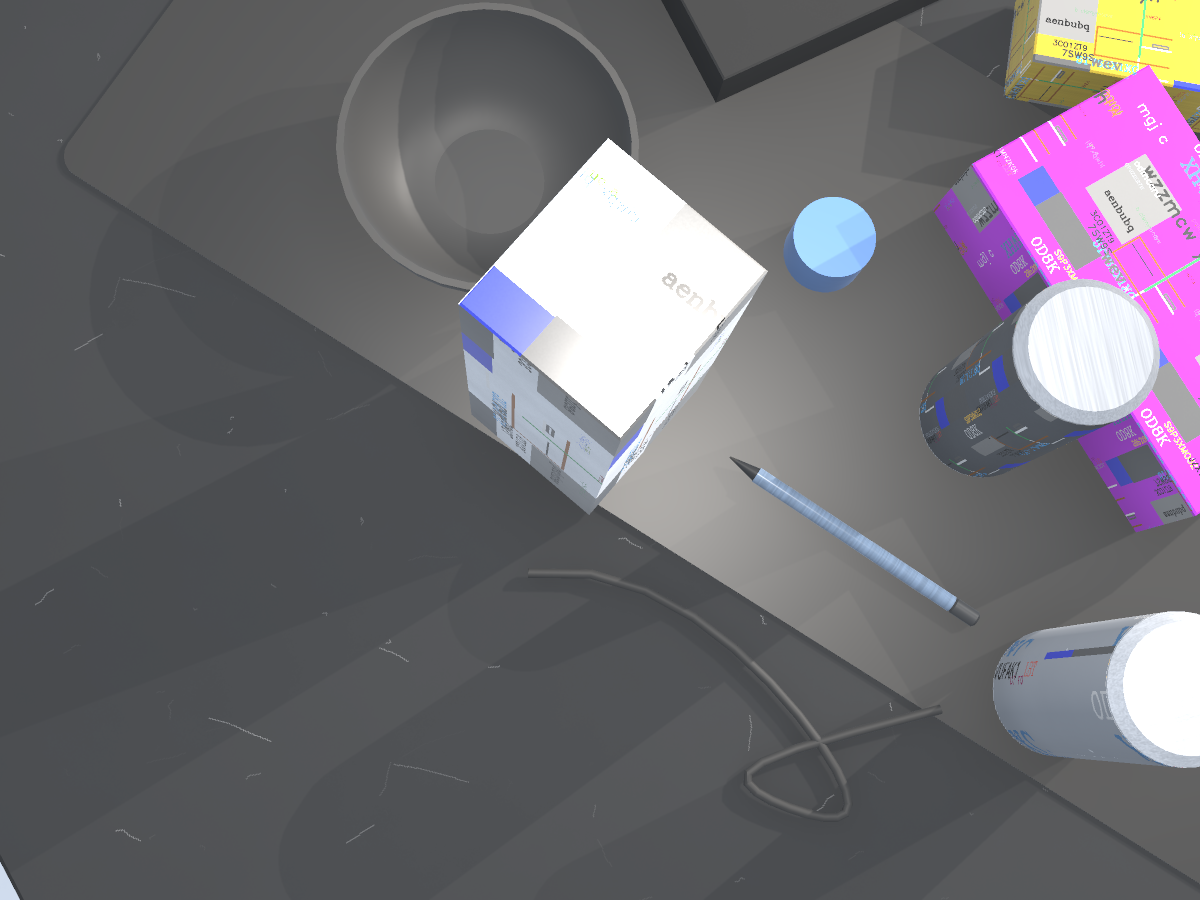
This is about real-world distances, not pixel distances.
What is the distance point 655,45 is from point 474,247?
0.13 m

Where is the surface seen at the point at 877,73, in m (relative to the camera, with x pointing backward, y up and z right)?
(-0.698, 0.170, 0.126)

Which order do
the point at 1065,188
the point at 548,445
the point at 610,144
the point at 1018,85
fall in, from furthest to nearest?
the point at 1018,85, the point at 1065,188, the point at 548,445, the point at 610,144

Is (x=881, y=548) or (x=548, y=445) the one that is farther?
(x=881, y=548)

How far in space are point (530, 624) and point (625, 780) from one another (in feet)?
0.25

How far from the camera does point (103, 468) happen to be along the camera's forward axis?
2.132ft

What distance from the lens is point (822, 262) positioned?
0.66 meters

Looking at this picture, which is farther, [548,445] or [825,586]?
[825,586]

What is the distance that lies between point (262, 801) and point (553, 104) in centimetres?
32.0

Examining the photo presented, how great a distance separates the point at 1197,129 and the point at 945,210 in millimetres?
128

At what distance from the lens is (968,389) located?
1.961ft

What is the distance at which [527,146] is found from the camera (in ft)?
2.23

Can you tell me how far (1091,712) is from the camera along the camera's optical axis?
0.54 meters

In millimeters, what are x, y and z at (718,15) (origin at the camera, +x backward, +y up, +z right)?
(-669, 188, 51)

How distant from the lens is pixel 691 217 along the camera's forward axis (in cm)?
48.7

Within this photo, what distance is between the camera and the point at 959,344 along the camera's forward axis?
2.228 feet

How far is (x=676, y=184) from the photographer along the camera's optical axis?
684 mm
